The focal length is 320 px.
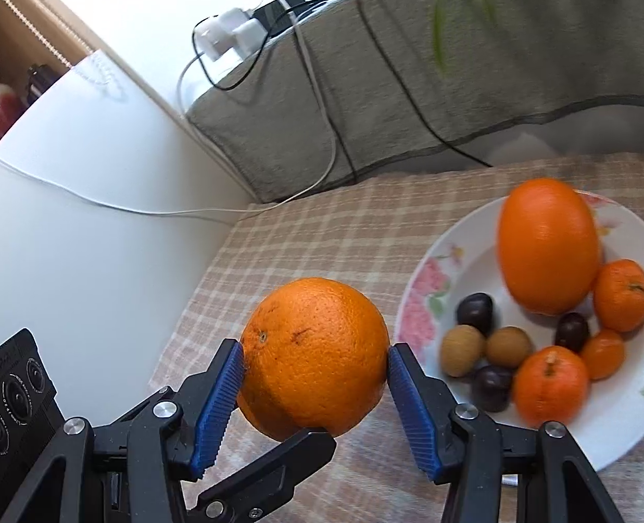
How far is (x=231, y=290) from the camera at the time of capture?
15.99 inches

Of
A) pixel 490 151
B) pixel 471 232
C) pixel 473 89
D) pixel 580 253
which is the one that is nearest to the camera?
pixel 580 253

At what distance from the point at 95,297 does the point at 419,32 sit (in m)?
0.482

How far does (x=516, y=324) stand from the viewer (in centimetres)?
16.8

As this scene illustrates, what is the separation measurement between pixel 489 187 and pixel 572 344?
0.169 m

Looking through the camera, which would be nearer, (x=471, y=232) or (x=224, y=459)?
(x=471, y=232)

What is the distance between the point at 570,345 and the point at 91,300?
0.499 m

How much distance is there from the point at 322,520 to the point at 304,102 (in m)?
0.383

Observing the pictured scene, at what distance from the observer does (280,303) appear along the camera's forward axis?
0.401ft

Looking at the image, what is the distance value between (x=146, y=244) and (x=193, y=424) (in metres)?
0.416

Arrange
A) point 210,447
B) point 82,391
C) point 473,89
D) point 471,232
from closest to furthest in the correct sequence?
point 210,447, point 471,232, point 473,89, point 82,391

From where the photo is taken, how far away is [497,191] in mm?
244

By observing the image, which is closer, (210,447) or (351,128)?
(210,447)

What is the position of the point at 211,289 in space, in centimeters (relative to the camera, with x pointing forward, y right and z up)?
(44.1, -15.9, -4.0)

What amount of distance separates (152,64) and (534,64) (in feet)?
1.677

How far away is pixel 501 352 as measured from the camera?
14.5cm

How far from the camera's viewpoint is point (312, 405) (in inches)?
4.00

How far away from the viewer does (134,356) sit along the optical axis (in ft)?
1.293

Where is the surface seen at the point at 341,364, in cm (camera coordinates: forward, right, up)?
(10.4, 0.7, -3.4)

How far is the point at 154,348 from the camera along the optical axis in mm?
419

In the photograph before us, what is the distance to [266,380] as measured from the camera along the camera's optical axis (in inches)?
4.21

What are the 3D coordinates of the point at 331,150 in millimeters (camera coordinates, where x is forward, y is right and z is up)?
(379, 12, 136)
